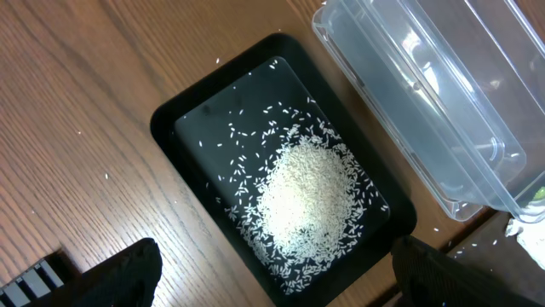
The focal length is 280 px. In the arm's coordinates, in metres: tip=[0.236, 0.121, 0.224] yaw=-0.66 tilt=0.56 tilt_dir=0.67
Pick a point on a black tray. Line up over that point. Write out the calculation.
Black tray: pixel (230, 92)
Where the gripper would land: (244, 199)
Gap right in the image ≈ -0.018 m
Gap up in the image ≈ 0.125 m
Image right, in the arm's axes = (cos(yaw), sin(yaw)) = (cos(-0.66), sin(-0.66)) = (0.790, -0.613)
Image up, in the arm's axes = (-sin(yaw), cos(yaw)) = (0.613, 0.790)
Move = gap right · image right + gap up · image up = -0.018 · (0.790, -0.613) + 0.125 · (0.613, 0.790) = (0.062, 0.110) m
Target = tip + move = (0.236, 0.121) + (0.062, 0.110) = (0.298, 0.231) m
Distance to move = √(0.062² + 0.110²) = 0.126 m
Lined up before the move (within 0.02 m)? 0.126 ≥ 0.02, so no
